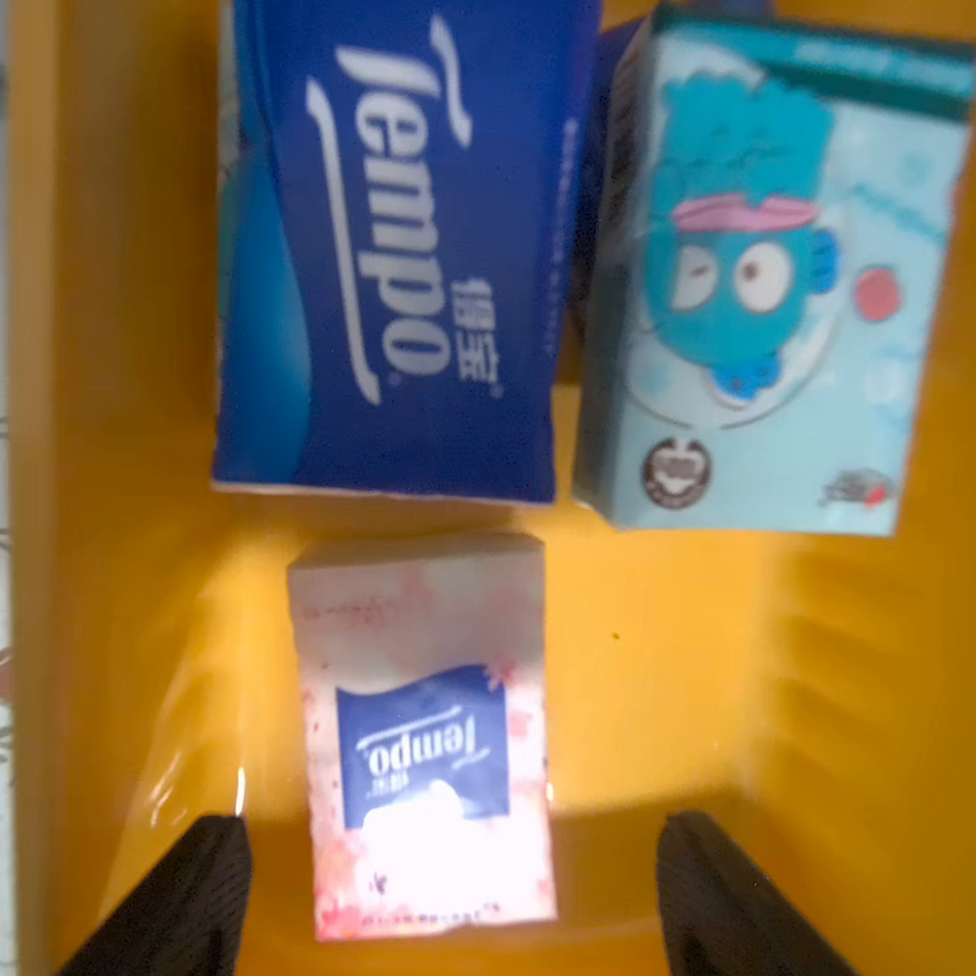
Prompt: A box must be placed so both the light-blue packet at (792,137) and the dark blue Tempo packet at (416,39) are to its left in the image. Which one should it sit just beside, the light-blue packet at (792,137) or the dark blue Tempo packet at (416,39)?
Response: the light-blue packet

Prompt: To place a cup beside the light-blue packet at (792,137) on the side away from the dark blue Tempo packet at (416,39), should it go right or left of the light-blue packet at (792,137) in the image?
Response: right

Prompt: Suppose you tipped the photo onto its side so its top edge faced right. Which of the dark blue Tempo packet at (416,39) or the pink packet at (416,619) would sit nearer the right edge?
Response: the dark blue Tempo packet

